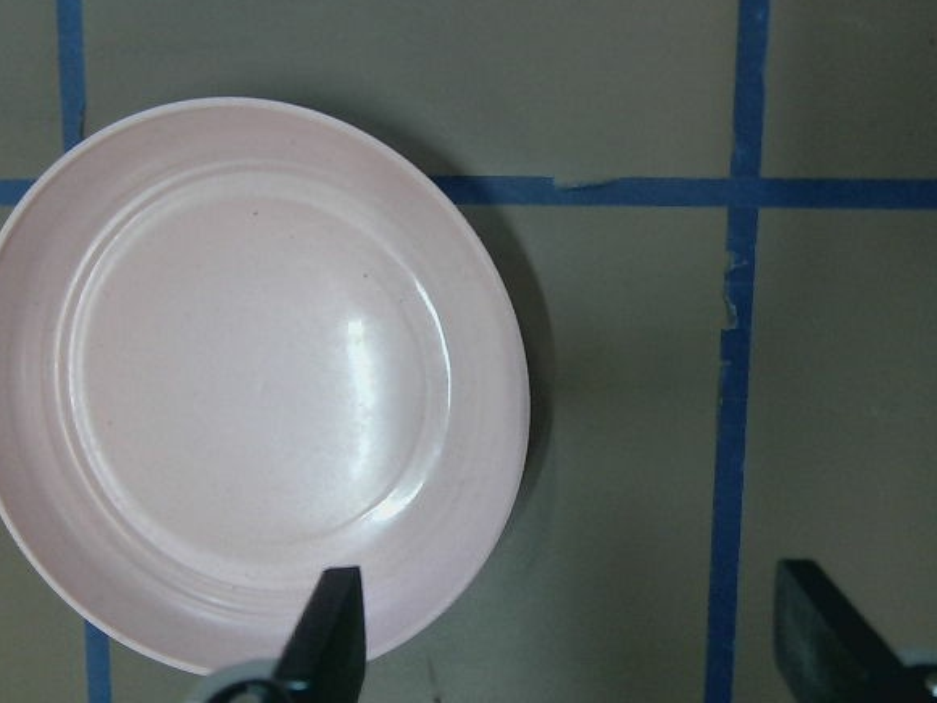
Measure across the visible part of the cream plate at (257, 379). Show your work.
True span ≈ 20.1 cm
Opposite edges: (258, 100), (258, 655)
Apparent span = 655 - 100 = 555 px
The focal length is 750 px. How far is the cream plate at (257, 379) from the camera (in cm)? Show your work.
Distance from the camera = focal length * true span / apparent span = 750 * 20.1 / 555 = 27.2 cm
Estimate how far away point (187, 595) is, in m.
0.284
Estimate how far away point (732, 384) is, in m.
0.255
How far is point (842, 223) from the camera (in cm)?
24.6
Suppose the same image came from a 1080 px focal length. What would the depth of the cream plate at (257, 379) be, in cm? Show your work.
Distance from the camera = focal length * true span / apparent span = 1080 * 20.1 / 555 = 39.1 cm
